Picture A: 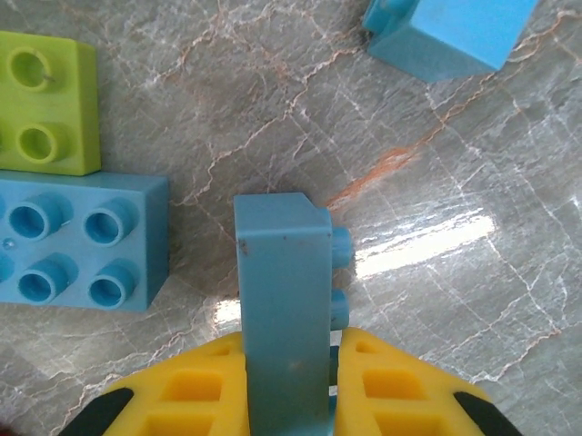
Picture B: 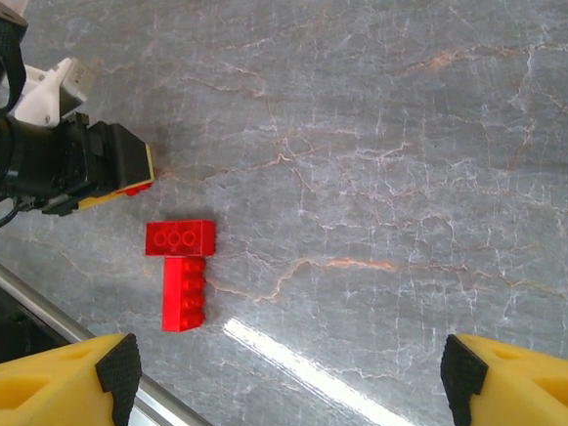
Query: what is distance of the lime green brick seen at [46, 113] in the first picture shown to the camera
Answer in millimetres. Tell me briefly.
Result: It's about 84 millimeters away.
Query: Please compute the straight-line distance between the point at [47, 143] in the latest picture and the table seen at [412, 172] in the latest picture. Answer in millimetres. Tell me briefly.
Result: I'd say 280 millimeters.
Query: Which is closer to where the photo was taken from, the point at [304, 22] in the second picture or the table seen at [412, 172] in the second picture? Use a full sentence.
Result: It looks like the table seen at [412, 172] in the second picture is nearer.
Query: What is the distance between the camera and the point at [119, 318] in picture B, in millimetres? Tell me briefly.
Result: Somewhere near 391 millimeters.
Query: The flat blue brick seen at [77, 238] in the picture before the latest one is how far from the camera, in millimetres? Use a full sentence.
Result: The flat blue brick seen at [77, 238] in the picture before the latest one sits about 84 millimeters away.
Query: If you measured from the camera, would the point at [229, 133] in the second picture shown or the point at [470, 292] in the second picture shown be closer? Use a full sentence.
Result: I'd say the point at [470, 292] in the second picture shown.
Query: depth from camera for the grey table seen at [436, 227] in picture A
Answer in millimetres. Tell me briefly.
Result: Maybe 107 millimeters.
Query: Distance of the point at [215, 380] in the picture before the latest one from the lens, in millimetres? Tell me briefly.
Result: About 69 millimeters from the camera.
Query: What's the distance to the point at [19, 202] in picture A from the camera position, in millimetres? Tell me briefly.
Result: 76 millimeters.
